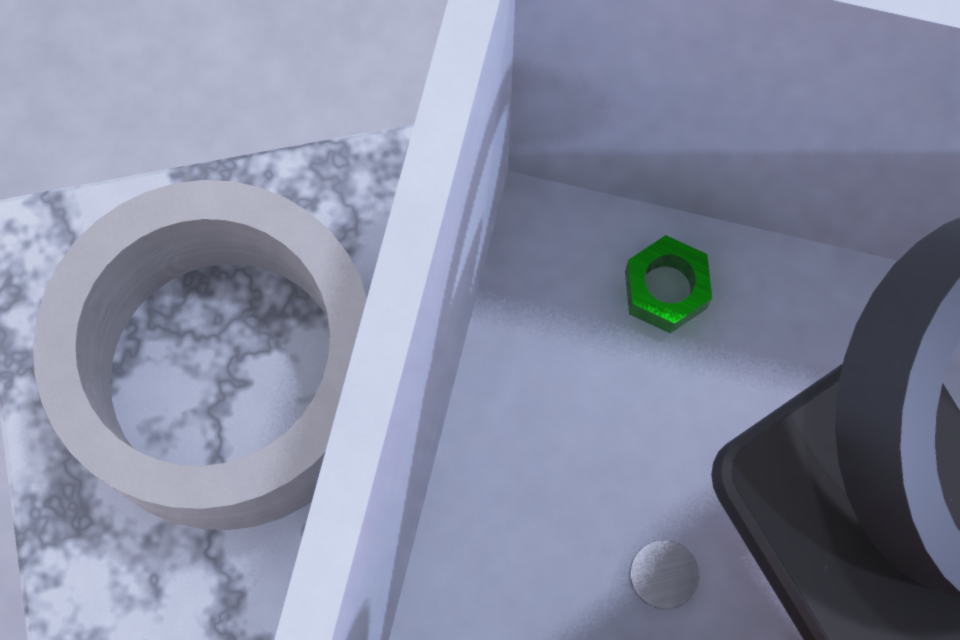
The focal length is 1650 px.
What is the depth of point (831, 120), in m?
0.45
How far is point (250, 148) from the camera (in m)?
1.43
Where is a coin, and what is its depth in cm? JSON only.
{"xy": [664, 574], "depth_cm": 51.7}
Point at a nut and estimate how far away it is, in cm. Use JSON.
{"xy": [675, 259], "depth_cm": 53.5}
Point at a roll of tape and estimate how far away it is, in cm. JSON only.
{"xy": [140, 267], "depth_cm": 52.0}
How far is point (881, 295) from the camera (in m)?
0.37
